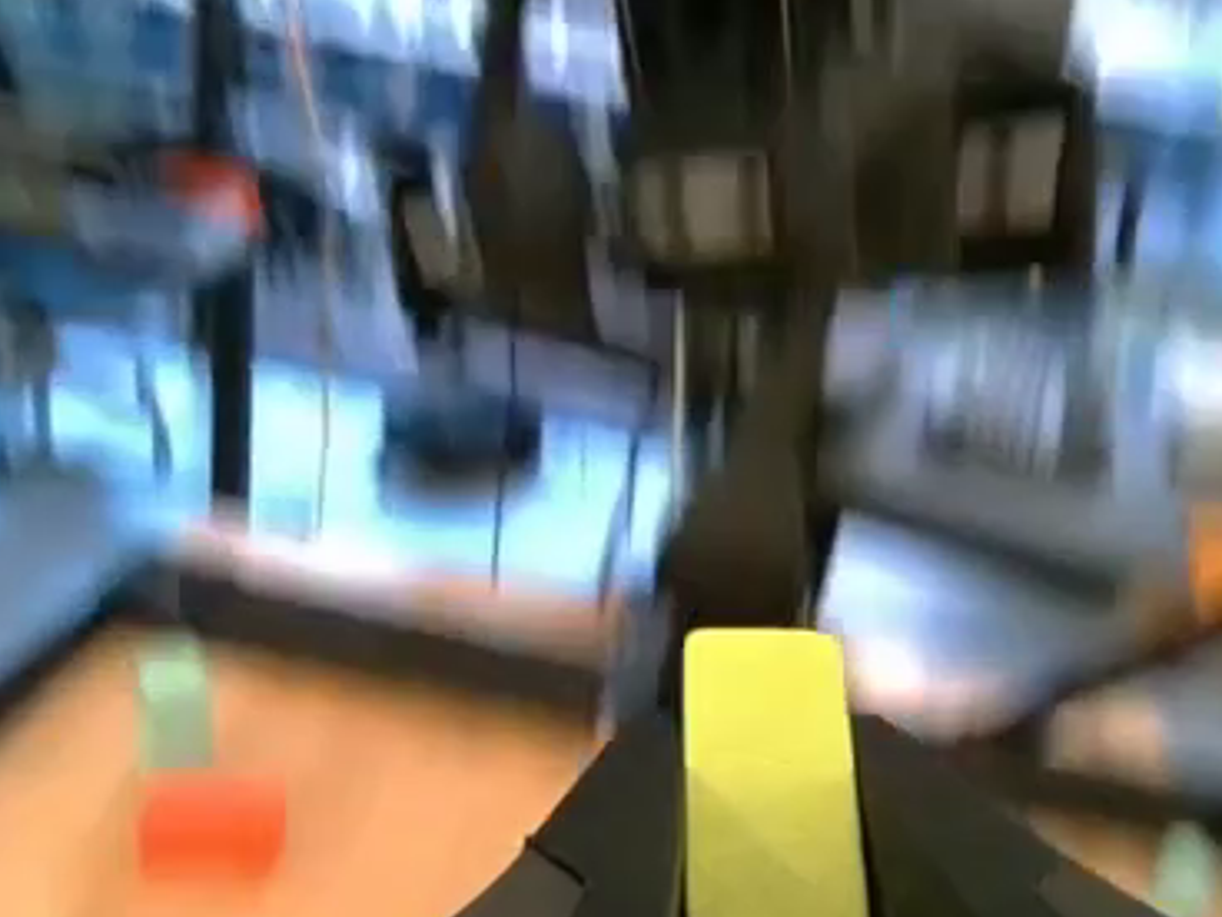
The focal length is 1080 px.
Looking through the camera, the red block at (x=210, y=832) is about 20 in away.
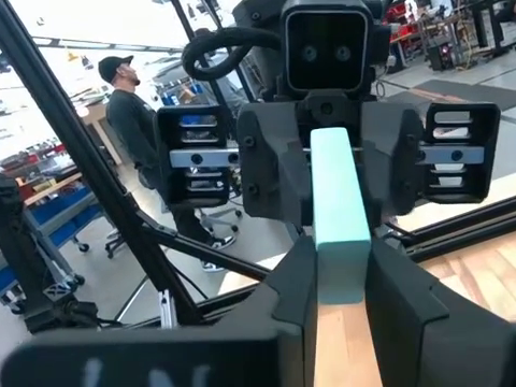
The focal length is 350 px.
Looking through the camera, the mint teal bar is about 4 in away.
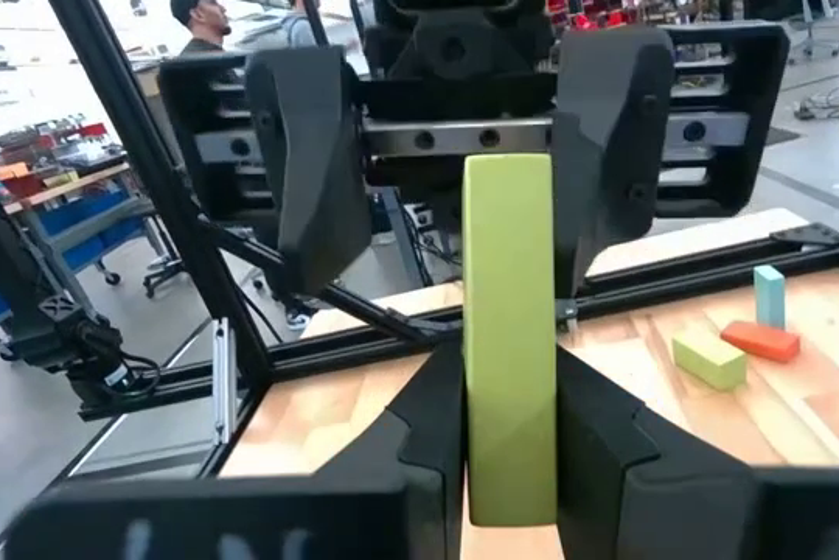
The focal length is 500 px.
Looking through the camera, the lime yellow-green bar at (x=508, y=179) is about 3 in away.
